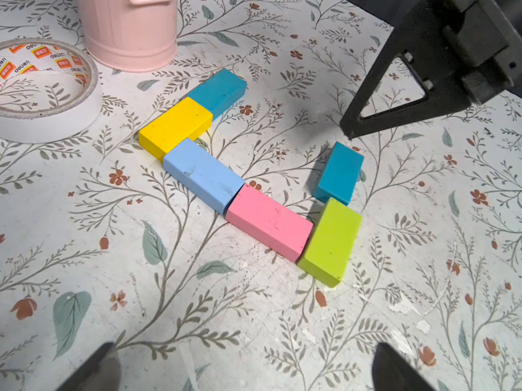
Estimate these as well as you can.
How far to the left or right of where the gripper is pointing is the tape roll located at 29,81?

left by 18.7 cm

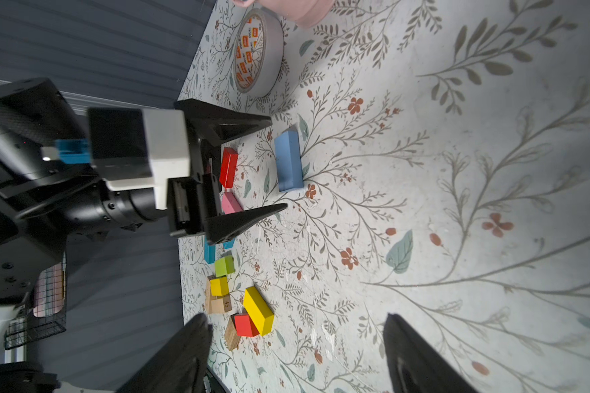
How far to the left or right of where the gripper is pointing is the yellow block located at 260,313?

left by 5.4 cm

